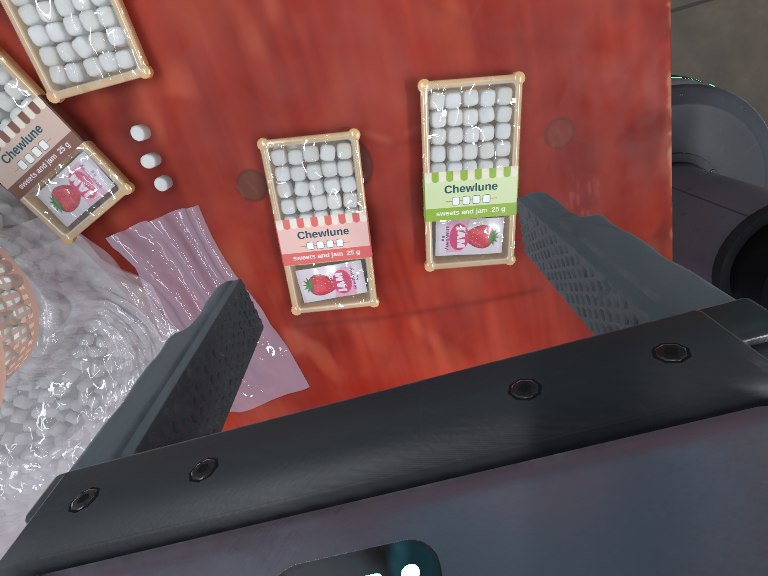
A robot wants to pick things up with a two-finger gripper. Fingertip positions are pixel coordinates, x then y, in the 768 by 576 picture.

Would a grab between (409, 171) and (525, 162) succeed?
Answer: Yes

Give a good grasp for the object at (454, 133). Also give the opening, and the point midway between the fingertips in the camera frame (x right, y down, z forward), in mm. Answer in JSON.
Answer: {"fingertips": [[406, 181], [527, 171]], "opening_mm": 90, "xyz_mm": [62, -83, 345]}

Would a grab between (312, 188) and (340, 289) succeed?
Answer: No

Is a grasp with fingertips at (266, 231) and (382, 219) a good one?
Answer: Yes

